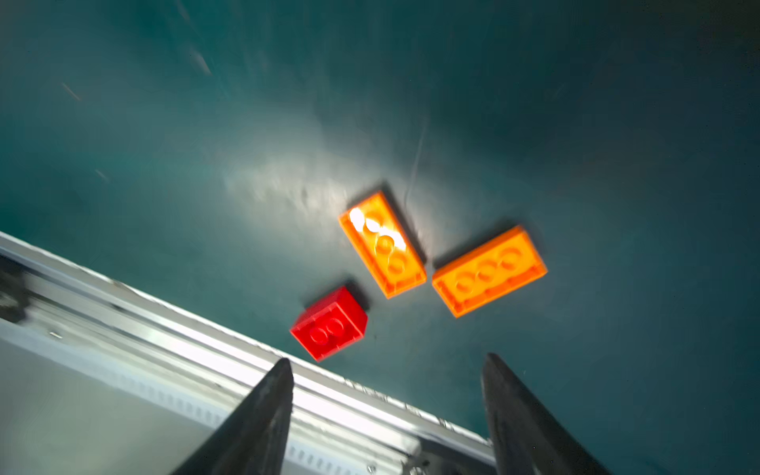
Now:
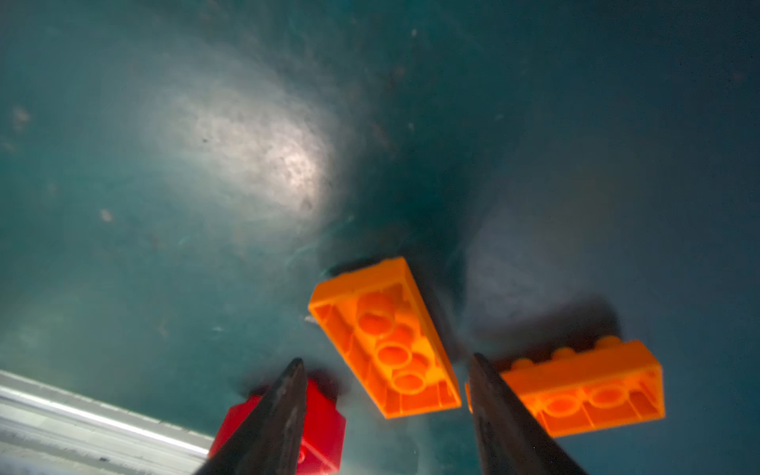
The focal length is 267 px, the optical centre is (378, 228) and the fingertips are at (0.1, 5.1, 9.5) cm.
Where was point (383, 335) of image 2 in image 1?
[376, 237]
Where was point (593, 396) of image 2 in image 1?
[492, 265]
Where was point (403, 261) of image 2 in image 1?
[381, 193]
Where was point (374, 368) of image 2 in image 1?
[376, 264]
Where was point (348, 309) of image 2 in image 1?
[358, 225]
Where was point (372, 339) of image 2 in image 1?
[372, 240]
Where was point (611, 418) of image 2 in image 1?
[508, 283]
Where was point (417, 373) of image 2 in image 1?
[399, 260]
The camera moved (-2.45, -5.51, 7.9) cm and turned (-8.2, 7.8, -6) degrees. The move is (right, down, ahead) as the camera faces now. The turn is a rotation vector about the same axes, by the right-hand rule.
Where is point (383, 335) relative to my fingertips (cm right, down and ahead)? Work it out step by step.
Match in image 1: (376, 237)
Lens distortion: small
With the camera's turn undone = (376, 237) rotated by (8.2, -7.8, 6) degrees = (340, 196)
Disparity in y = 196 - 335 = -139 px
Pixels from centre = 196 - 228 = -32 px
Depth = (focal length · move down - pixels from centre · move ahead) / disparity = (267 · (-5.51) - (-32) · 7.9) / (-139) = (-1471.17 - (-252.8)) / (-139) = -1218.37 / (-139) = 8.8 cm
Right of the camera ≈ 0.2 cm
Down from the camera ≈ 3.3 cm
From the fingertips = (right, down, depth) - fingertips = (0.2, 3.3, 8.8) - (0.1, 5.1, 9.5) = (0.1, -1.8, -0.7) cm
Would the fingertips close on that exact spot? no
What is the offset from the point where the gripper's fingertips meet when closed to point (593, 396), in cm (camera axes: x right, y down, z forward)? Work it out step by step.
Match in image 1: (492, 265)
Lens distortion: small
With the camera's turn undone = (492, 265) rotated by (8.2, -7.8, 6) degrees = (448, 235)
Disparity in y = 235 - 396 = -161 px
Pixels from centre = 235 - 228 = 7 px
Depth = (focal length · move down - pixels from centre · move ahead) / disparity = (267 · (-5.51) - 7 · 7.9) / (-161) = (-1471.17 - 55.3) / (-161) = -1526.47 / (-161) = 9.5 cm
Right of the camera ≈ 7.7 cm
Down from the camera ≈ 5.6 cm
From the fingertips = (right, down, depth) - fingertips = (7.7, 5.6, 9.5) - (0.1, 5.1, 9.5) = (7.6, 0.5, 0.0) cm
Would the fingertips close on that exact spot? no
